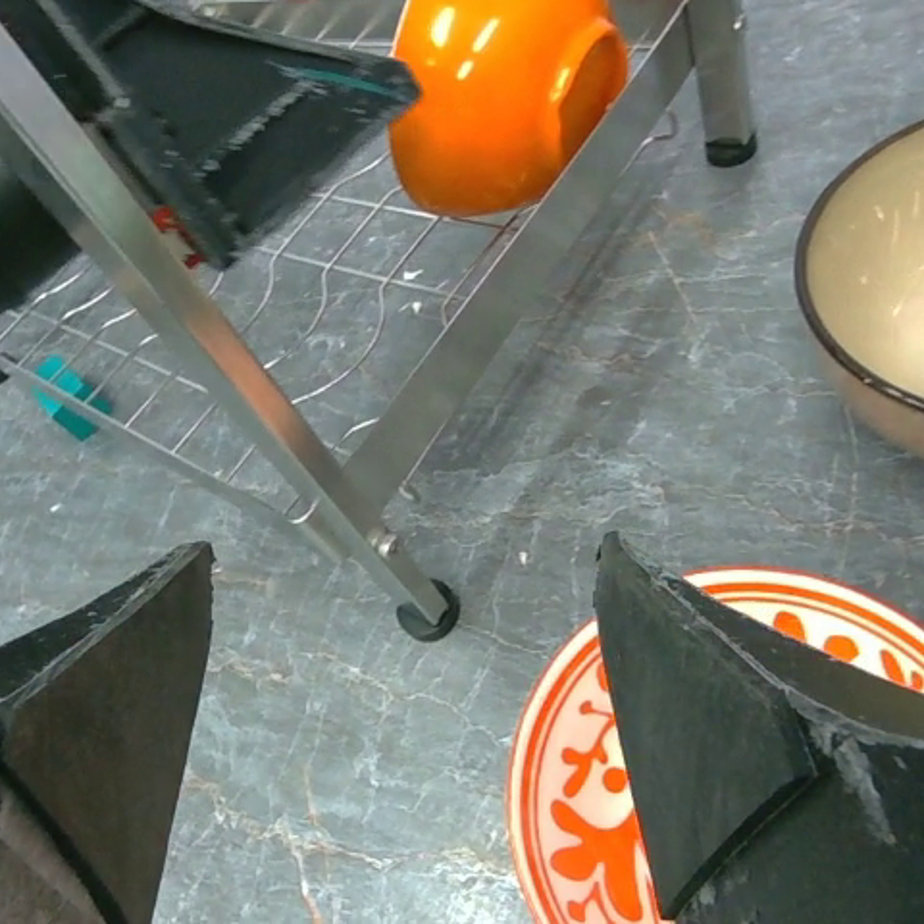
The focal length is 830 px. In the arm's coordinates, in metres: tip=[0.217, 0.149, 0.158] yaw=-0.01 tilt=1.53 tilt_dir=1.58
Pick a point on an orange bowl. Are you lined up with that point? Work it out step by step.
Orange bowl: pixel (514, 62)
Spot straight below the gripper: (545, 726)
Gap right in the picture ≈ 0.027 m (as if seen from straight overhead; perspective puts the point's pixel left of the landing spot)
Gap up in the picture ≈ 0.215 m
Picture right, in the arm's axes = (cos(yaw), sin(yaw)) = (cos(-0.01), sin(-0.01)) = (1.000, -0.010)
Picture up, in the arm's axes = (-sin(yaw), cos(yaw)) = (0.010, 1.000)
Move = gap right * picture right + gap up * picture up = 0.027 * (1.000, -0.010) + 0.215 * (0.010, 1.000) = (0.029, 0.215) m
Goal = tip + move = (0.217, 0.149) + (0.029, 0.215) = (0.246, 0.364) m
Length of the move = sqrt(0.029^2 + 0.215^2) = 0.217 m
Lined up (within 0.02 m)? 0.217 >= 0.02, so no
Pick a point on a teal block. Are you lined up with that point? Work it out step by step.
Teal block: pixel (51, 370)
Spot straight below the gripper: (545, 726)
Gap right in the picture ≈ -0.280 m
Gap up in the picture ≈ 0.257 m
Picture right, in the arm's axes = (cos(yaw), sin(yaw)) = (cos(-0.01), sin(-0.01)) = (1.000, -0.010)
Picture up, in the arm's axes = (-sin(yaw), cos(yaw)) = (0.010, 1.000)
Move = gap right * picture right + gap up * picture up = -0.280 * (1.000, -0.010) + 0.257 * (0.010, 1.000) = (-0.277, 0.260) m
Goal = tip + move = (0.217, 0.149) + (-0.277, 0.260) = (-0.060, 0.409) m
Length of the move = sqrt((-0.277)^2 + 0.260^2) = 0.380 m
Lined up (within 0.02 m)? 0.380 >= 0.02, so no
